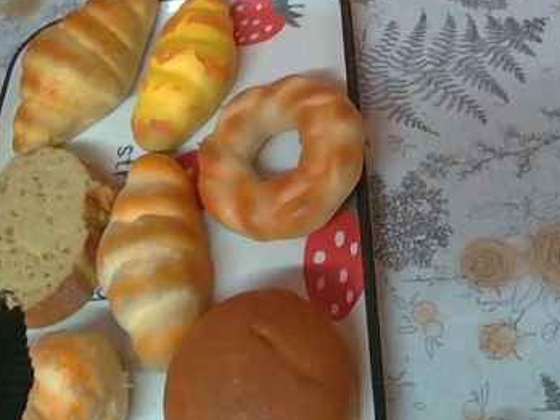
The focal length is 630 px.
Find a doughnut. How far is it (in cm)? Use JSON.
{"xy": [295, 203], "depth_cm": 33.9}
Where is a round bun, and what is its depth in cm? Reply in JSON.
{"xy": [263, 391], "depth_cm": 26.8}
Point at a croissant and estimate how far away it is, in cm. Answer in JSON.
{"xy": [82, 63], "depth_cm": 41.5}
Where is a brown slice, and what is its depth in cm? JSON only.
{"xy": [41, 224], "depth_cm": 37.9}
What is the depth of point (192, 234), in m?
0.354
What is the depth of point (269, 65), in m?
0.435
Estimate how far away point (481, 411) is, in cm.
29.2
